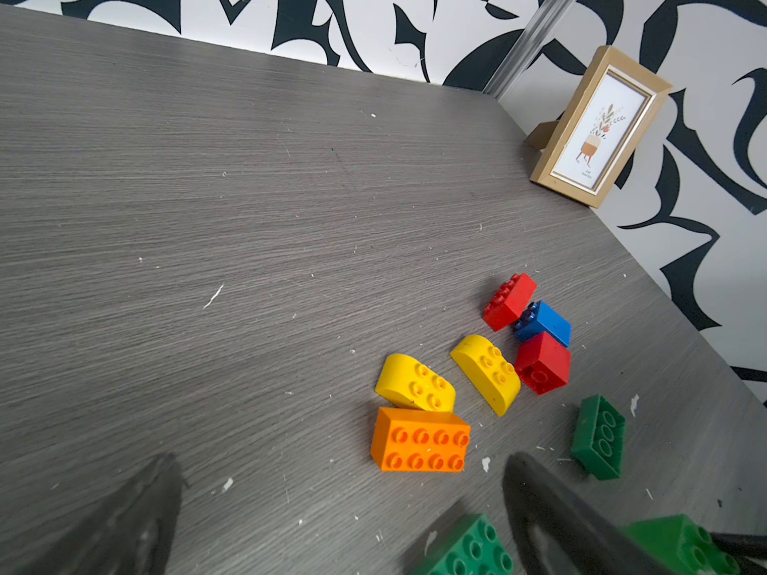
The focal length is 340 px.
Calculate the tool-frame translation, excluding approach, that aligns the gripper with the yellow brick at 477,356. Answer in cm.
12.1 to the right, then 9.7 down
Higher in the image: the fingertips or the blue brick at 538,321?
the blue brick at 538,321
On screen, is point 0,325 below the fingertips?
no
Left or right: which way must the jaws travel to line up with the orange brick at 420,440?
right
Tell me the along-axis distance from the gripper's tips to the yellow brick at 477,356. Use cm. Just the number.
17.2
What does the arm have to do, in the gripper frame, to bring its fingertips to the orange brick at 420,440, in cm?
5.4 to the right, then 9.7 down, then 9.1 forward
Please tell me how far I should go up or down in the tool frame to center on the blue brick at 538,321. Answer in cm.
9.1 down
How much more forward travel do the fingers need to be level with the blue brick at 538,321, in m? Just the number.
0.215
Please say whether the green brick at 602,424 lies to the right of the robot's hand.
yes
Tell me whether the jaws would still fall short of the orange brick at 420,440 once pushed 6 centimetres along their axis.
yes
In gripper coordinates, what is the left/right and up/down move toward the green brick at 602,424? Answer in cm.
24.3 to the right, then 16.0 down
